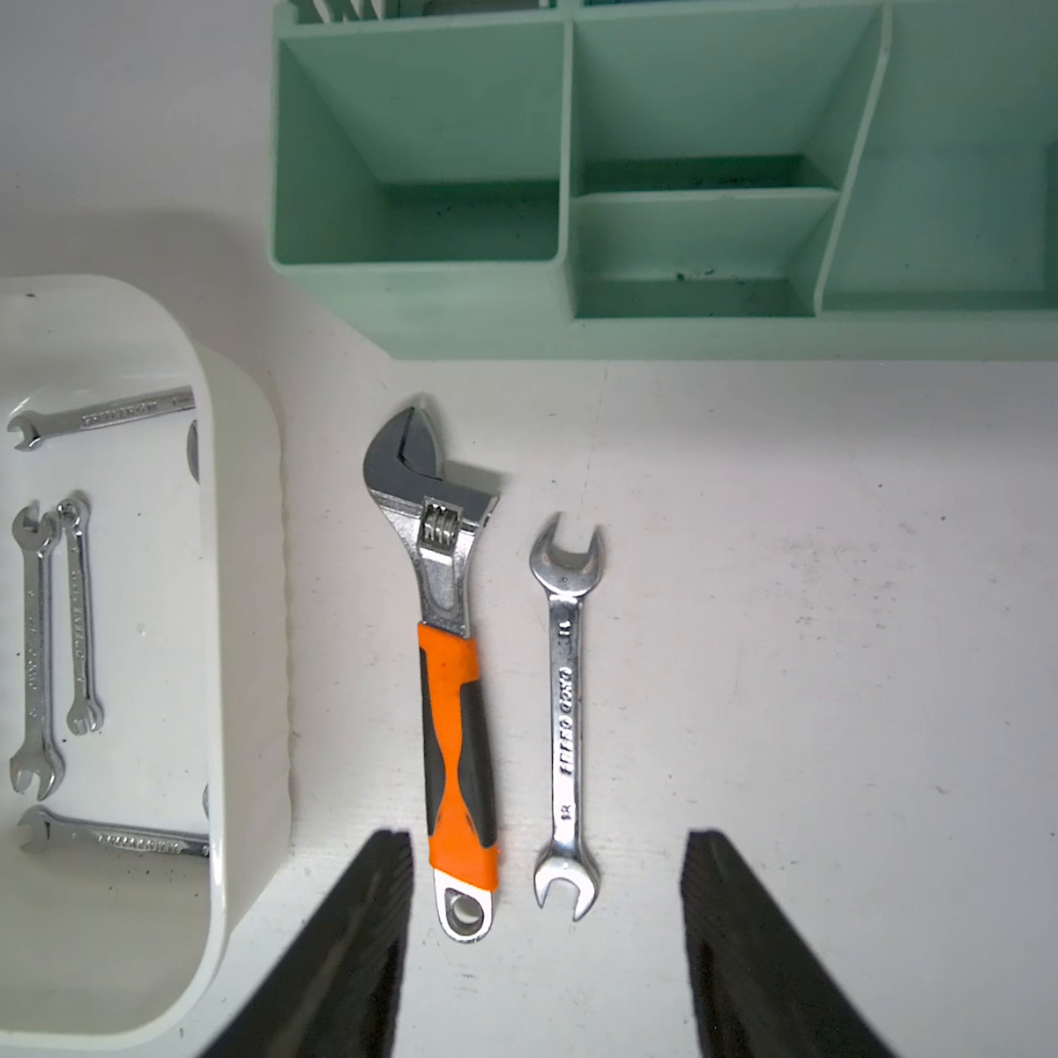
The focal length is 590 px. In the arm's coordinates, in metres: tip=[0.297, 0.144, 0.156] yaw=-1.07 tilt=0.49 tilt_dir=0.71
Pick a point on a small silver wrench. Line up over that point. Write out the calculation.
Small silver wrench: pixel (569, 582)
Where the gripper would land: (572, 666)
Gap right in the image ≈ -0.002 m
Gap up in the image ≈ 0.032 m
Image right, in the arm's axes = (cos(yaw), sin(yaw)) = (cos(-1.07), sin(-1.07)) = (0.480, -0.877)
Image up, in the arm's axes = (-sin(yaw), cos(yaw)) = (0.877, 0.480)
Move = gap right × image right + gap up × image up = -0.002 × (0.480, -0.877) + 0.032 × (0.877, 0.480) = (0.027, 0.017) m
Target = tip + move = (0.297, 0.144) + (0.027, 0.017) = (0.324, 0.161) m
Length of the move = √(0.027² + 0.017²) = 0.032 m
Lined up before moving (within 0.02 m)? 0.032 ≥ 0.02, so no
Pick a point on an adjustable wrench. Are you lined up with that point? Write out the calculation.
Adjustable wrench: pixel (439, 512)
Where the gripper would land: (572, 666)
Gap right in the image ≈ -0.053 m
Gap up in the image ≈ 0.057 m
Image right, in the arm's axes = (cos(yaw), sin(yaw)) = (cos(-1.07), sin(-1.07)) = (0.480, -0.877)
Image up, in the arm's axes = (-sin(yaw), cos(yaw)) = (0.877, 0.480)
Move = gap right × image right + gap up × image up = -0.053 × (0.480, -0.877) + 0.057 × (0.877, 0.480) = (0.025, 0.074) m
Target = tip + move = (0.297, 0.144) + (0.025, 0.074) = (0.322, 0.218) m
Length of the move = √(0.025² + 0.074²) = 0.078 m
Lined up (within 0.02 m)? 0.078 ≥ 0.02, so no
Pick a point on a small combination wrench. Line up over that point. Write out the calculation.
Small combination wrench: pixel (40, 765)
Where the gripper would land: (572, 666)
Gap right in the image ≈ -0.237 m
Gap up in the image ≈ -0.048 m
Image right, in the arm's axes = (cos(yaw), sin(yaw)) = (cos(-1.07), sin(-1.07)) = (0.480, -0.877)
Image up, in the arm's axes = (-sin(yaw), cos(yaw)) = (0.877, 0.480)
Move = gap right × image right + gap up × image up = -0.237 × (0.480, -0.877) + (-0.048) × (0.877, 0.480) = (-0.156, 0.185) m
Target = tip + move = (0.297, 0.144) + (-0.156, 0.185) = (0.141, 0.329) m
Length of the move = √((-0.156)² + 0.185²) = 0.242 m
Lined up before moving (within 0.02 m)? 0.242 ≥ 0.02, so no
